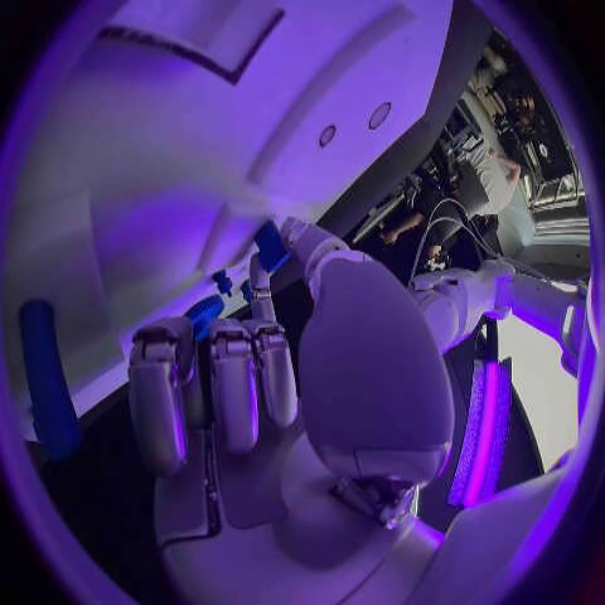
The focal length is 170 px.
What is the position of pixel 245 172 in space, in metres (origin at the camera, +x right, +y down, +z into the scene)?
(-0.027, -0.053, 0.075)

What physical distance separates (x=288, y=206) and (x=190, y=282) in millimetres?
93

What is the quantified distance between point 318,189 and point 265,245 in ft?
0.22

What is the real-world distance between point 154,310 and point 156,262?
0.05m

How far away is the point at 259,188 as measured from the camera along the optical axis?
9.1 centimetres

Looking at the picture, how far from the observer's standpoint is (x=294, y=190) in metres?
0.12

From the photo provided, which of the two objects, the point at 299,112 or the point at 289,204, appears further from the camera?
the point at 289,204

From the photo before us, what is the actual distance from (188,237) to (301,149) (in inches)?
2.97

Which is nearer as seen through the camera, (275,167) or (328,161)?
(275,167)

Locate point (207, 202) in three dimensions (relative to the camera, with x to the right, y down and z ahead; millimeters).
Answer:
(-45, -40, 73)

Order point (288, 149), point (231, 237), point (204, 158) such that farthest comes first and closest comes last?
point (231, 237), point (288, 149), point (204, 158)

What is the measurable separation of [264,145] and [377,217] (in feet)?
5.29

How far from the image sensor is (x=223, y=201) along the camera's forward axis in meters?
0.08

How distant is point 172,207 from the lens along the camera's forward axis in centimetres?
5.8

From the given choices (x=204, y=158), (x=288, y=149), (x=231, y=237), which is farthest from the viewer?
(x=231, y=237)

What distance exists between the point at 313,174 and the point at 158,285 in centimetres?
12.5

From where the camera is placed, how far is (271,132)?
6.3 cm

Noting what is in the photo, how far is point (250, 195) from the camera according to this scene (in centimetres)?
9.2

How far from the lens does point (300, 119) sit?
0.06 m

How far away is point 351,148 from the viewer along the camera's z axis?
0.11m

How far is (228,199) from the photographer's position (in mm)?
82

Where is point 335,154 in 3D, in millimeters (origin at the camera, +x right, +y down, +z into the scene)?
(29, -88, 107)

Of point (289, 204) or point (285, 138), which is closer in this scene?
point (285, 138)
